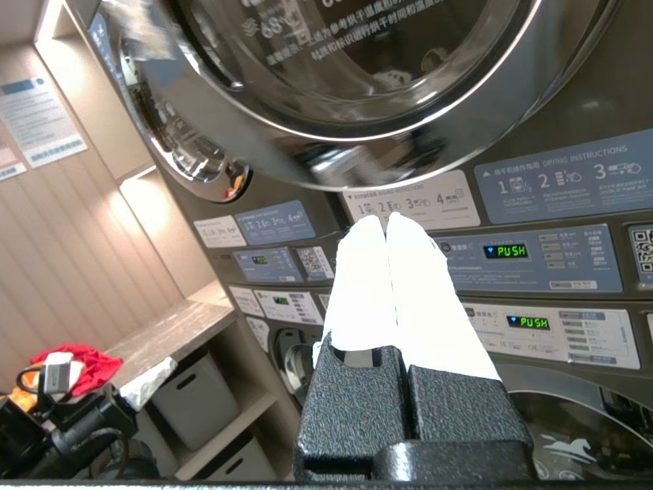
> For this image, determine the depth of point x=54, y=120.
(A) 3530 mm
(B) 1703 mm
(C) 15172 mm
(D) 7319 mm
B
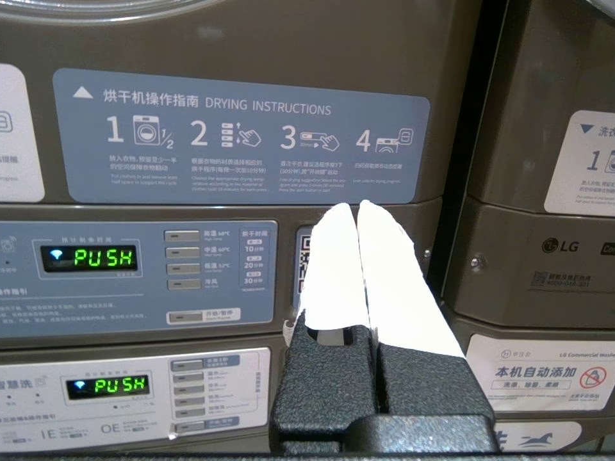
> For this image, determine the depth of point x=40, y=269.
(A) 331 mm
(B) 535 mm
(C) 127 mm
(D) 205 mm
A
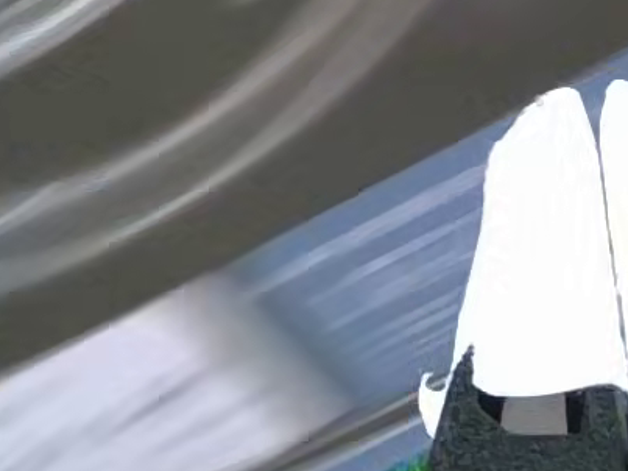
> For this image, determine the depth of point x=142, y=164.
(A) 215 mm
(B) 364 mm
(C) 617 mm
B
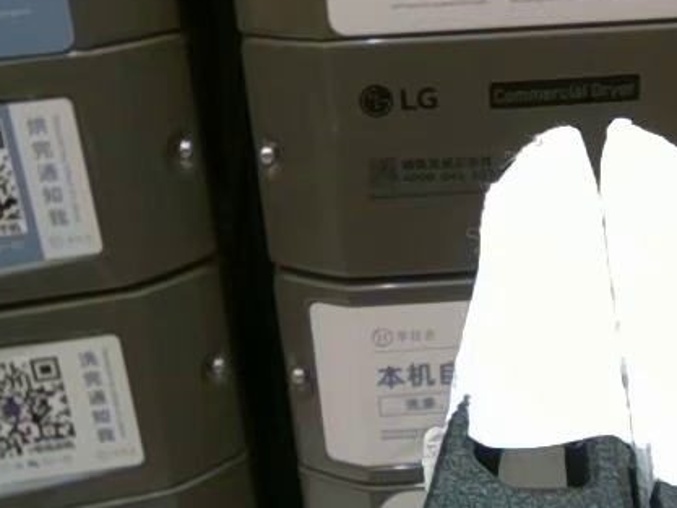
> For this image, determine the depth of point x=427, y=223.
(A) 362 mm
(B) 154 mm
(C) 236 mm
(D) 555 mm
D
